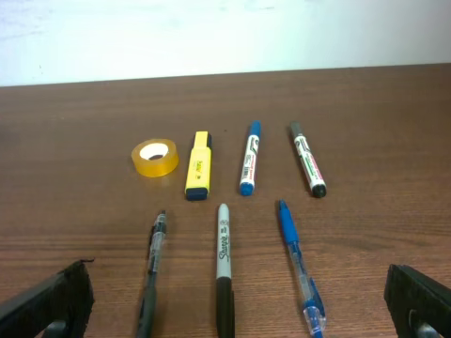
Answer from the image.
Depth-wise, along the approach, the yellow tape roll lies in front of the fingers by 27.9 centimeters.
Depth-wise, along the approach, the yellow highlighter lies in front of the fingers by 25.5 centimeters.
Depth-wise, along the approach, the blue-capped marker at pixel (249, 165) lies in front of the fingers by 25.1 centimeters.
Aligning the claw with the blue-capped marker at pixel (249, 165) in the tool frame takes 0.7 centimeters to the right and 7.3 centimeters down.
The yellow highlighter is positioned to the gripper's left.
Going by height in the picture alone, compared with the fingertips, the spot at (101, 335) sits lower.
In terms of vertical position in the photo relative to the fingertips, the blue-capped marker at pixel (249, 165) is further up.
